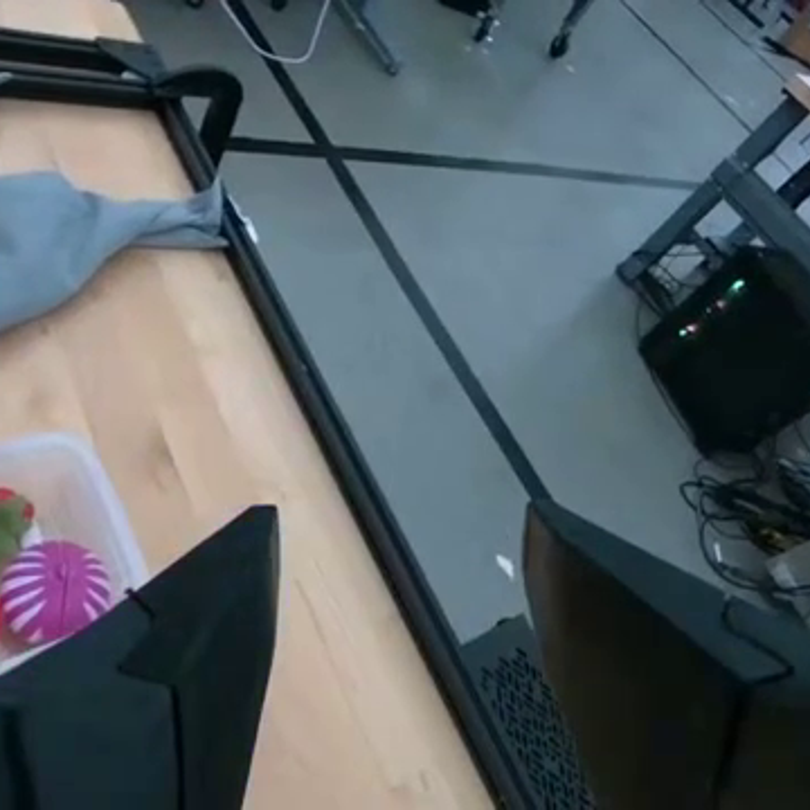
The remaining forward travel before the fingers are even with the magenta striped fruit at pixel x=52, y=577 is 222 mm.
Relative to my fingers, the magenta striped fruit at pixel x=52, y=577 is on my left.
